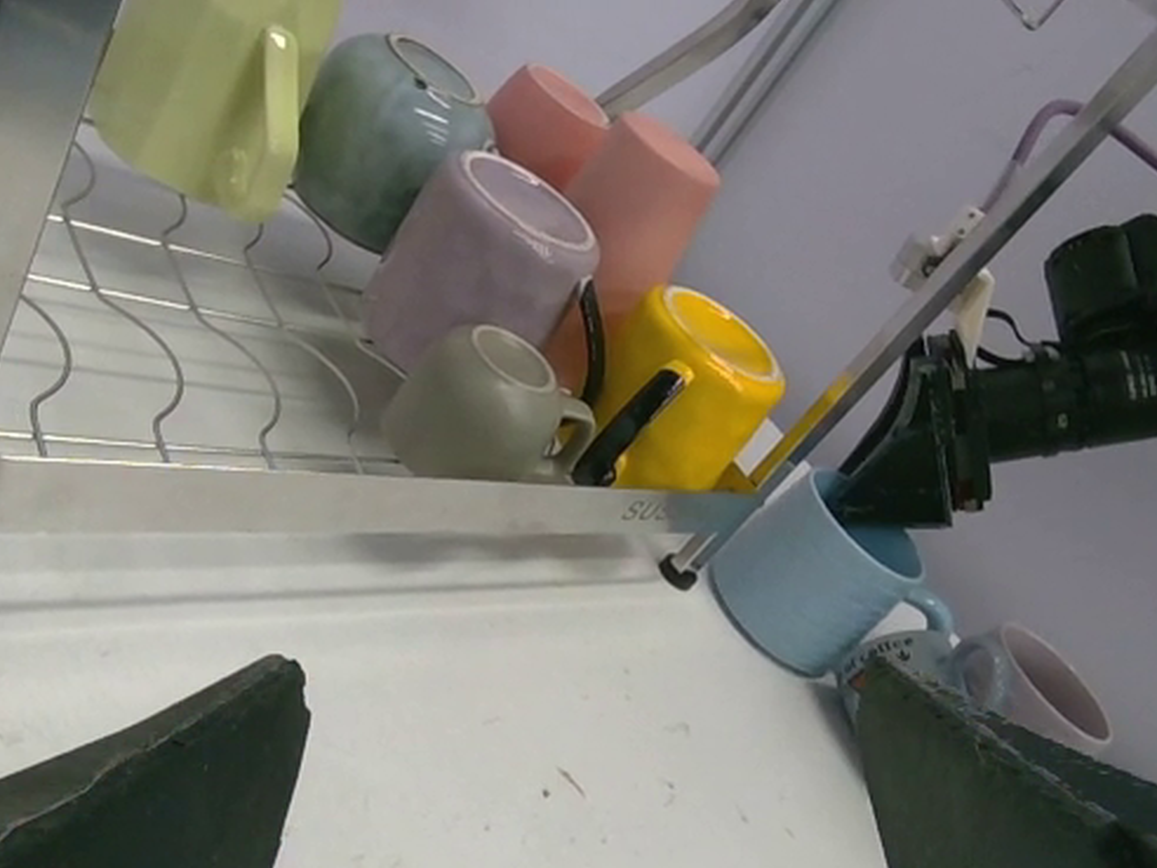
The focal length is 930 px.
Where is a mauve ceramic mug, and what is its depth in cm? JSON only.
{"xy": [492, 248], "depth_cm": 38.8}
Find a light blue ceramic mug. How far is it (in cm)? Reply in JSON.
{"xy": [805, 584], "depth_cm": 51.2}
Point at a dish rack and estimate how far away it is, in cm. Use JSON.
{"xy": [116, 361], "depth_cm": 38.3}
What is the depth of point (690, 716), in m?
0.456
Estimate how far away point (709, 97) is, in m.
0.849
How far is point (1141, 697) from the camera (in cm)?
70.6
